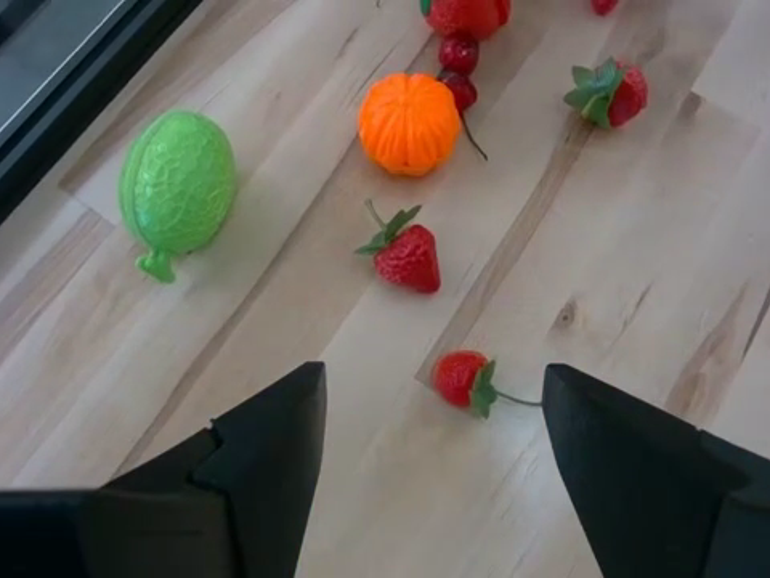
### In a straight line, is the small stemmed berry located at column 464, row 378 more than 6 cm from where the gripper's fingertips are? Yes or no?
Yes

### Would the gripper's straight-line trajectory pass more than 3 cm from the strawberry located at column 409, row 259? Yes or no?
No

